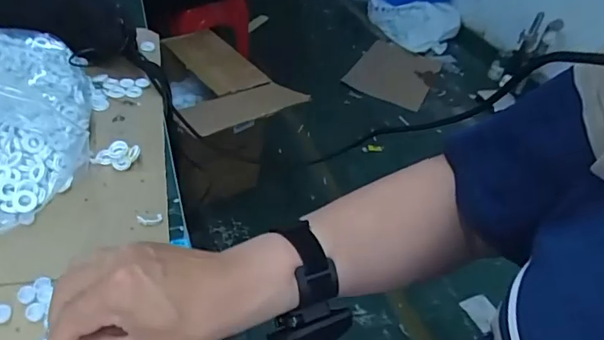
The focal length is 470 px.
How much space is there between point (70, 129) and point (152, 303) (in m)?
0.31

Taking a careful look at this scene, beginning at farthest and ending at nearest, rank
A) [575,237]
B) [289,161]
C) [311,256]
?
1. [289,161]
2. [311,256]
3. [575,237]

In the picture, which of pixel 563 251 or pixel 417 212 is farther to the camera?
pixel 417 212

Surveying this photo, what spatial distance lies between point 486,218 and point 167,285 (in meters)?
0.25

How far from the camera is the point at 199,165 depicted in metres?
1.46

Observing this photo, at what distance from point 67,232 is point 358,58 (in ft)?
6.52

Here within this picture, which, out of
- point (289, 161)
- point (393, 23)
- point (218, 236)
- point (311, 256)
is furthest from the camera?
point (393, 23)

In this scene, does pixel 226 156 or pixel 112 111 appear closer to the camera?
pixel 112 111

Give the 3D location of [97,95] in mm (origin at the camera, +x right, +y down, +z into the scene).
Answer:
(-279, -101, 613)

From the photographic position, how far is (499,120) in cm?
40.9

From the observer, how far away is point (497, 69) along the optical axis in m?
2.31

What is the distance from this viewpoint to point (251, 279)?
1.155 ft

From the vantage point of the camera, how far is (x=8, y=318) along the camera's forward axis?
376mm

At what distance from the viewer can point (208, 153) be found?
1.49 m

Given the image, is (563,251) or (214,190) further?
(214,190)

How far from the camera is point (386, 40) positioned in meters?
2.37

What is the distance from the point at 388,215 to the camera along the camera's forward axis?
41.3 cm

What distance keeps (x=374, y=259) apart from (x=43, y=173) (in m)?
0.34

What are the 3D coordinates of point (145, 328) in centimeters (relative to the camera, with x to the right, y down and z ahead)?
(-10.5, 10.4, 31.4)

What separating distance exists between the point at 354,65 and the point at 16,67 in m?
1.78

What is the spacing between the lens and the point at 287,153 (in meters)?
1.71

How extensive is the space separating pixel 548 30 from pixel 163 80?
1.82 m

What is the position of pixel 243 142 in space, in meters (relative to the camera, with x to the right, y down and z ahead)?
(-0.199, -0.094, 1.585)
